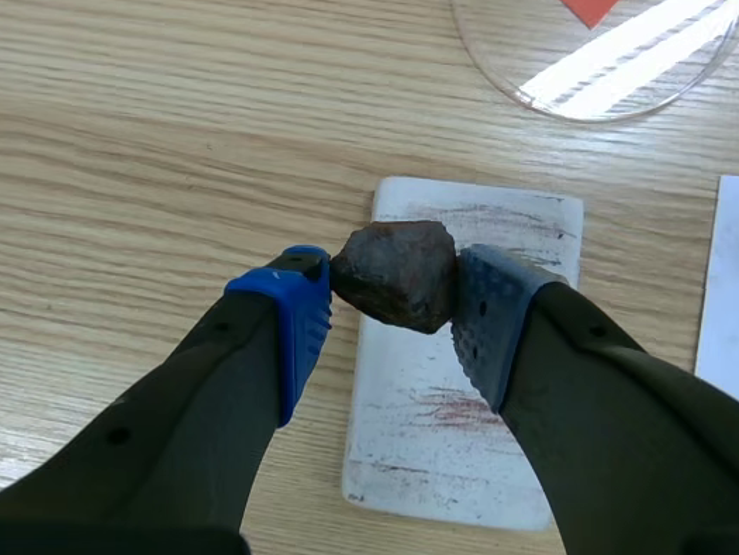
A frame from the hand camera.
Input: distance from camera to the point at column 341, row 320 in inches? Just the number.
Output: 7.0
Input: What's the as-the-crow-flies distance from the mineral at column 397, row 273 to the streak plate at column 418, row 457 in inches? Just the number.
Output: 2.5
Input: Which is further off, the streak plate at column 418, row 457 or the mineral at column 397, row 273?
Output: streak plate
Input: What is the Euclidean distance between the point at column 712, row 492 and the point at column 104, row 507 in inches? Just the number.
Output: 3.0
